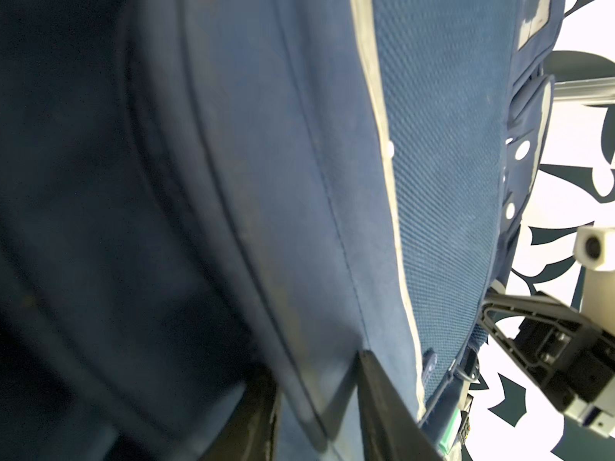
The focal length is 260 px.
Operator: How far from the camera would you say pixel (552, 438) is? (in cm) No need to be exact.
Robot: 57 centimeters.
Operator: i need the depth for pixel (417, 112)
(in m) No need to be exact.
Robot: 0.08 meters.
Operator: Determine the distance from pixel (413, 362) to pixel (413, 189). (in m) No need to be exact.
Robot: 0.09 meters.
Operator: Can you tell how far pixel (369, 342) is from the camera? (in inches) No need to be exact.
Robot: 4 inches.
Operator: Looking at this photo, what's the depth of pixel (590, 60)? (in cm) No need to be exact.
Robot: 46 centimeters.
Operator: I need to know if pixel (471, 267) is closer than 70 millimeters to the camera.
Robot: No.
